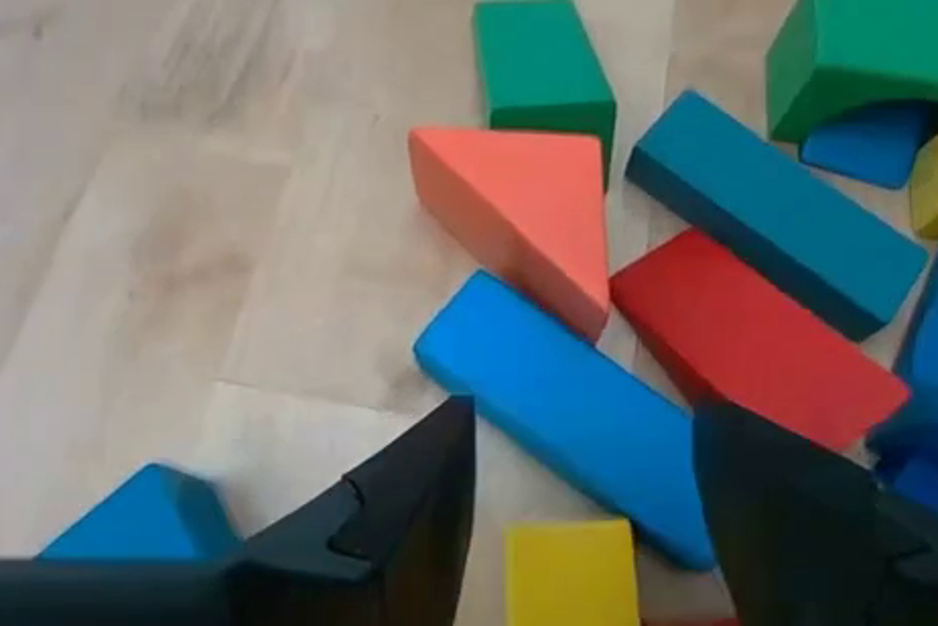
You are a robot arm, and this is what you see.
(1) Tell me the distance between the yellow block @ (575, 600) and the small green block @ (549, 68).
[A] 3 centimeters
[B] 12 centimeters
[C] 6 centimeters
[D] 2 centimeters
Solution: [B]
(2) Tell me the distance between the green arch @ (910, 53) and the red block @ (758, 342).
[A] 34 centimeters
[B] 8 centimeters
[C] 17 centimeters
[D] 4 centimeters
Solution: [B]
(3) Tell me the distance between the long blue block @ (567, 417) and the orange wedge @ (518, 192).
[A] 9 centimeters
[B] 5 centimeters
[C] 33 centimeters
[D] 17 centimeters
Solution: [B]
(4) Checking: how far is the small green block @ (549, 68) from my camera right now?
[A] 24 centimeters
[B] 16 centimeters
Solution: [B]
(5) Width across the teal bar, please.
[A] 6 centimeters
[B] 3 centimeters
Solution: [B]
